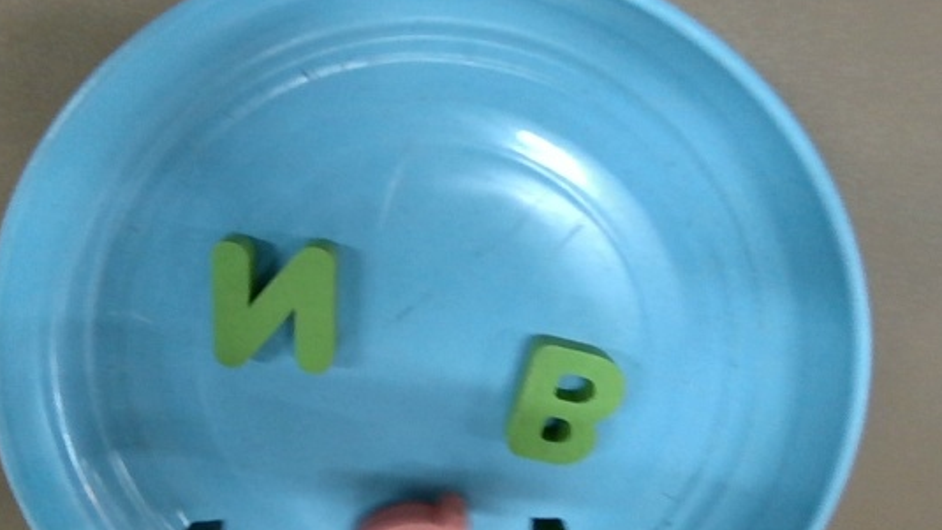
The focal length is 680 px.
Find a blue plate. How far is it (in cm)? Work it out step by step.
Position in the image: (699, 224)
Edge pixels: (8, 478), (825, 173)
Span in pixels = √((825 − 8)² + (478 − 173)²) = 872 px
Real span ≈ 19.0 cm
Distance = focal length × real span ÷ span in pixels = 680 × 19.0 ÷ 872 = 14.8 cm
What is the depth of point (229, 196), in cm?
15.8
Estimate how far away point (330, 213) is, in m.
0.159
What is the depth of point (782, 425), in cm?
15.8
